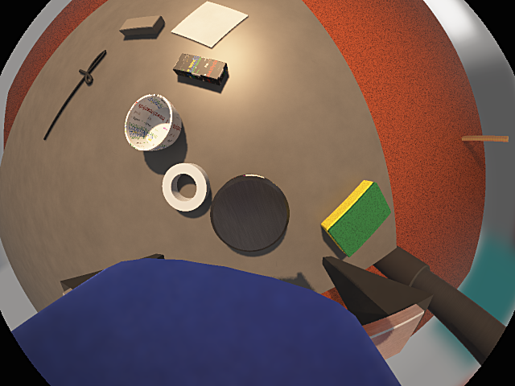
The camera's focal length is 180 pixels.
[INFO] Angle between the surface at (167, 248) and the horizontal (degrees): 0
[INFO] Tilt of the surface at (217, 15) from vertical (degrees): 90
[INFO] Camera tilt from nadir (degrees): 10
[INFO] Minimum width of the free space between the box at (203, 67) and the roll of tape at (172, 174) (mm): 102
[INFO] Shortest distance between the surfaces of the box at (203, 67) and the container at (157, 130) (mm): 42
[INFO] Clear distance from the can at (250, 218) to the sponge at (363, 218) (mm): 55
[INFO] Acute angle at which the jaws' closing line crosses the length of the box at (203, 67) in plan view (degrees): 23
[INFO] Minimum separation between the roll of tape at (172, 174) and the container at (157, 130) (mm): 25
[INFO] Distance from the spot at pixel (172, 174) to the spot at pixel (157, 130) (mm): 65
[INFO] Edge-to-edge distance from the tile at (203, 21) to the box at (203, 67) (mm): 27
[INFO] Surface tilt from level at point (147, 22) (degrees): 2
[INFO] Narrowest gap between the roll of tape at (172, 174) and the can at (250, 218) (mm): 10
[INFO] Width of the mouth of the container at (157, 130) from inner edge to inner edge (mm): 59
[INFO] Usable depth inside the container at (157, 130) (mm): 36
